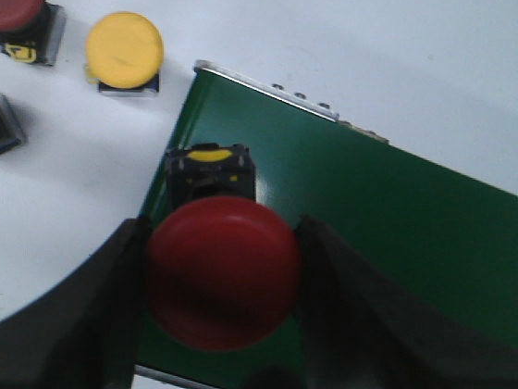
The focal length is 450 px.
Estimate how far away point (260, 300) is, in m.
0.114
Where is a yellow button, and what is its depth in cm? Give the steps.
Pixel: (124, 43)
Edge pixels: (86, 50), (163, 50)
Apparent size = 163 - 86 = 77 px
Physical size ≈ 3.7 cm
Depth = focal length × physical size / apparent size = 450 × 3.7 / 77 = 21.6 cm
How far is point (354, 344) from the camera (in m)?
0.085
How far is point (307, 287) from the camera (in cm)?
11.5
